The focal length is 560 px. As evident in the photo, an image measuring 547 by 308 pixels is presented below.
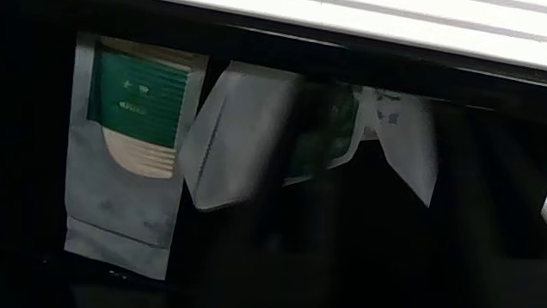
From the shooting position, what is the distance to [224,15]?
0.101 m

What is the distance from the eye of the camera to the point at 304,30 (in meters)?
0.099

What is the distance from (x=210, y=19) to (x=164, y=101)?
7.2cm

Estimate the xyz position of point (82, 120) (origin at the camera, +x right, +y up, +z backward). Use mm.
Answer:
(-60, 11, -184)

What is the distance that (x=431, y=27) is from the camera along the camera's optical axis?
9.4cm

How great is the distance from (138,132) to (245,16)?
8.9 cm

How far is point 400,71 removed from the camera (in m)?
0.098

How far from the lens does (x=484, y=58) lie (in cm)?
9.4

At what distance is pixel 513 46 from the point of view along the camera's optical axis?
9.2cm

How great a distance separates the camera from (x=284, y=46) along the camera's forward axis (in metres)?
0.101

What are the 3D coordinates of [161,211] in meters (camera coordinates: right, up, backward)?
(-0.038, -0.019, -0.198)

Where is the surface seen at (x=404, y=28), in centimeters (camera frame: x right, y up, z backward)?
(2.3, 2.2, -9.5)

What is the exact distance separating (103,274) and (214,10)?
0.148 metres

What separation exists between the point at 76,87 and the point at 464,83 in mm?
125

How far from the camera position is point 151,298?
0.219 meters

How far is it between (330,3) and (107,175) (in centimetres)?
12.2

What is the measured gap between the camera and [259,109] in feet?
0.499
